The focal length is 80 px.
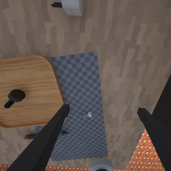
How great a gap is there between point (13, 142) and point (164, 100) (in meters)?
0.800

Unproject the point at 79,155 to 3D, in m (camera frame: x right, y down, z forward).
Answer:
(-0.017, 0.261, 0.319)

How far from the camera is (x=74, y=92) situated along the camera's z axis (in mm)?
219

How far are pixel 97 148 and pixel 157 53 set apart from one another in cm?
34.1

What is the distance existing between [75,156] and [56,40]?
1.267ft

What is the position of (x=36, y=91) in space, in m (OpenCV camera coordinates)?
(-0.118, 0.015, 0.224)

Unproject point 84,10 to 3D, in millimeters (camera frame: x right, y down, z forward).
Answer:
(-1, -137, 155)

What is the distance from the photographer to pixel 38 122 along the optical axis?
0.263m

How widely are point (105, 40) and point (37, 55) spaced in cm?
14.0

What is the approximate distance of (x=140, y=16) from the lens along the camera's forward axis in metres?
0.149

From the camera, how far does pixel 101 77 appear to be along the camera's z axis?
20.0cm

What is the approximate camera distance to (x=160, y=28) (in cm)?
15.1

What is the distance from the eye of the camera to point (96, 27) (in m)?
0.163

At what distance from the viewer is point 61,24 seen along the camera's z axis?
167mm

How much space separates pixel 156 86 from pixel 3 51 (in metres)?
0.359

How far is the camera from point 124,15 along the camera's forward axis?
0.151 metres

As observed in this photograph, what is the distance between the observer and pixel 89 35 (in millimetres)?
170
